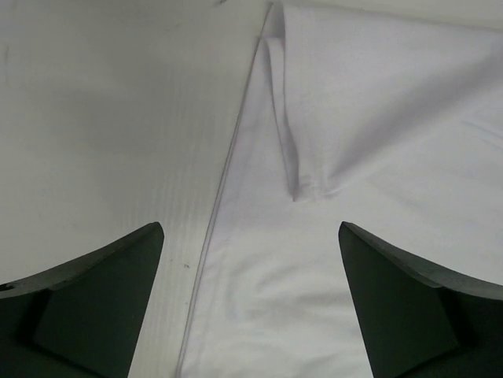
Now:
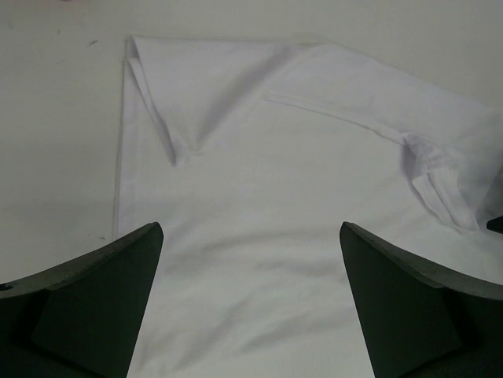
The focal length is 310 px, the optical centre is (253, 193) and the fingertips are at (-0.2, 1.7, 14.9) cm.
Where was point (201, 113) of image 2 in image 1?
[347, 136]
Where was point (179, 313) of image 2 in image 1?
[252, 358]
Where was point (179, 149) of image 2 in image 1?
[306, 188]
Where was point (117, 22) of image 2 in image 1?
out of view
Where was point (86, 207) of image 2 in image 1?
[174, 230]
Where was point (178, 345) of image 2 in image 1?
out of view
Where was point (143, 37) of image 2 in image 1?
[295, 4]
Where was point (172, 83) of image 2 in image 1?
[319, 84]
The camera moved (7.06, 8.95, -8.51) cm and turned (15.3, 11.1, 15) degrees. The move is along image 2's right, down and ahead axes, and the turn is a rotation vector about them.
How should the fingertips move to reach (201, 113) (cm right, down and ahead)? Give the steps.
Same point in image 1: (347, 136)
Lens distortion: small
Corrected for the turn = (347, 136) rotated by (-15.3, -11.1, -15) degrees = (277, 206)
Shift in y = 206 - 113 = 93 px
Pixels from centre = 206 - 193 = 13 px
Depth = (focal length * move down - pixels from centre * move ahead) / shift = (310 * 8.95 - 13 * (-8.51)) / 93 = (2774.5 - (-110.63)) / 93 = 2885.13 / 93 = 31.0 cm
Right of the camera = (x - centre x) * depth / focal length = (201 - 253) * 31.0 / 310 = -5.2 cm
Down from the camera = (y - centre y) * depth / focal length = (113 - 193) * 31.0 / 310 = -8.0 cm
From the fingertips = (right, down, depth) - fingertips = (-5.2, -8.0, 31.0) - (-0.2, 1.7, 14.9) = (-5.0, -9.7, 16.1) cm
Between the fingers? no
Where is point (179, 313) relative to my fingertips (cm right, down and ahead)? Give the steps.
Same point in image 1: (252, 358)
Lens distortion: small
Corrected for the turn = (252, 358) rotated by (-15.3, -11.1, -15) degrees = (250, 488)
Shift in y = 488 - 313 = 175 px
Pixels from centre = 488 - 193 = 295 px
Depth = (focal length * move down - pixels from centre * move ahead) / shift = (310 * 8.95 - 295 * (-8.51)) / 175 = (2774.5 - (-2510.45)) / 175 = 5284.95 / 175 = 30.2 cm
Right of the camera = (x - centre x) * depth / focal length = (179 - 253) * 30.2 / 310 = -7.2 cm
Down from the camera = (y - centre y) * depth / focal length = (313 - 193) * 30.2 / 310 = 11.7 cm
From the fingertips = (right, down, depth) - fingertips = (-7.2, 11.7, 30.2) - (-0.2, 1.7, 14.9) = (-7.0, 10.0, 15.3) cm
Between the fingers? no
